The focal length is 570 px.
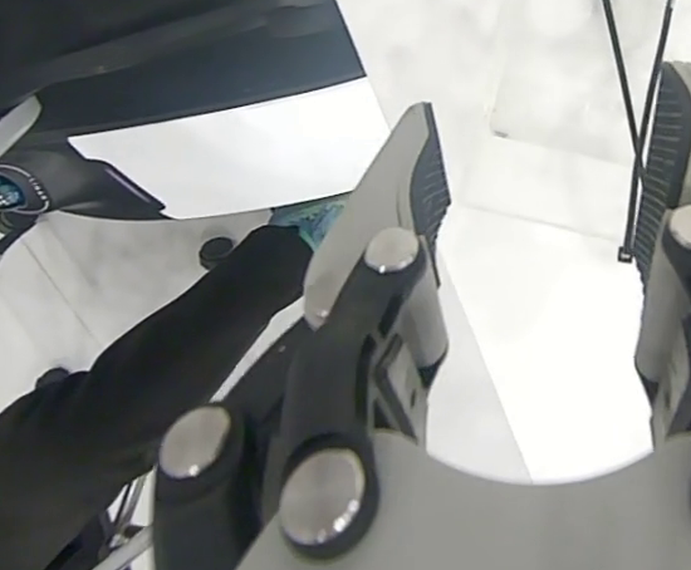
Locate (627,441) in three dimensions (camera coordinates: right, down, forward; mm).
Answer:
(137, 79, 283)

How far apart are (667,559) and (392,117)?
0.171 meters

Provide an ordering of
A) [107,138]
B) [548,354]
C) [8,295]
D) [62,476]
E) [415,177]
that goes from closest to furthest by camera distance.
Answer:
[415,177] → [548,354] → [107,138] → [62,476] → [8,295]

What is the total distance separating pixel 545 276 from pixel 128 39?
509mm

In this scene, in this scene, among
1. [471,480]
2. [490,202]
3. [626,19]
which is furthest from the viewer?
[490,202]

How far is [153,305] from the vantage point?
1430 mm

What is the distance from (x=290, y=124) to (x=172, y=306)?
41.7 cm

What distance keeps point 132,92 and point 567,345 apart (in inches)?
21.75

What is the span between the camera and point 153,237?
4.261 ft

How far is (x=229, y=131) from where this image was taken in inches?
24.83

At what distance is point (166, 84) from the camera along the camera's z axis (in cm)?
63.4

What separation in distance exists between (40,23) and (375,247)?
22.38 inches

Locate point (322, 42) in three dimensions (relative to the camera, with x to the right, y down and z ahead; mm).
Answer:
(-34, -257, 604)

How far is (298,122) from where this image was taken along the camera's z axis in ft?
1.961

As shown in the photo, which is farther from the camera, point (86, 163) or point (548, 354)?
point (86, 163)

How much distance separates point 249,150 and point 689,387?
0.615m

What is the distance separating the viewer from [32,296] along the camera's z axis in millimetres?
1531

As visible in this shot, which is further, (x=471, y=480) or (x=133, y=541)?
(x=133, y=541)

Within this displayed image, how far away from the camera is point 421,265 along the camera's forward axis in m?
0.089

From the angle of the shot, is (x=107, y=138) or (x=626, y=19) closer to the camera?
(x=626, y=19)

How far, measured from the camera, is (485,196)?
0.702ft

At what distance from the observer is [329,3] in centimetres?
60.8

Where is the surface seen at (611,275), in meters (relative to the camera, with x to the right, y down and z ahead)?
(0.106, 0.000, 0.221)
